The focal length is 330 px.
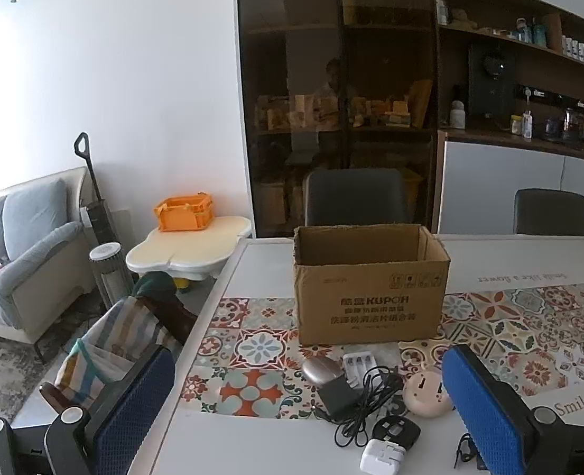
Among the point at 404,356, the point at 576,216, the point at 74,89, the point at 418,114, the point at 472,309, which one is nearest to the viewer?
the point at 404,356

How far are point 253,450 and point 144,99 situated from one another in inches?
73.95

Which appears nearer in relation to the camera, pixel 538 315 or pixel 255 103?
pixel 538 315

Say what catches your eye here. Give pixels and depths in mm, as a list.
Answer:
- grey mouse (323,369): 426 mm
- white battery charger (359,362): 457 mm
- striped-covered chair (117,345): 480 mm
- open cardboard box (370,296): 458 mm
- white plug adapter (383,459): 272 mm

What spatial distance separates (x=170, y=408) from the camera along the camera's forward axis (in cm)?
40.0

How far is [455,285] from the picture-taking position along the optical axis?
629 mm

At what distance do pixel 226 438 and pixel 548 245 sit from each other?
973mm

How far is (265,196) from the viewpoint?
60.15 inches

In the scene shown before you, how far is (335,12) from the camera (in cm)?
111.7

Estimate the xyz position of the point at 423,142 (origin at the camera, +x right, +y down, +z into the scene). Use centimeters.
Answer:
(60.1, -44.5, 136.9)

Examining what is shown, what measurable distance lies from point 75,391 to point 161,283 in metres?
0.294

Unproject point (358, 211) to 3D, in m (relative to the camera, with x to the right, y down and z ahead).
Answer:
(0.240, -0.094, 1.159)

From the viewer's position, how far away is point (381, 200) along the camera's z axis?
3.792 feet

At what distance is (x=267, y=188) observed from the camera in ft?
4.962

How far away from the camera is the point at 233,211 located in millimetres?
1864

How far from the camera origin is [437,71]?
44.85 inches

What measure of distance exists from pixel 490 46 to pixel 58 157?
275.0 centimetres

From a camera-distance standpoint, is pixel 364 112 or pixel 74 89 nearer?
pixel 364 112
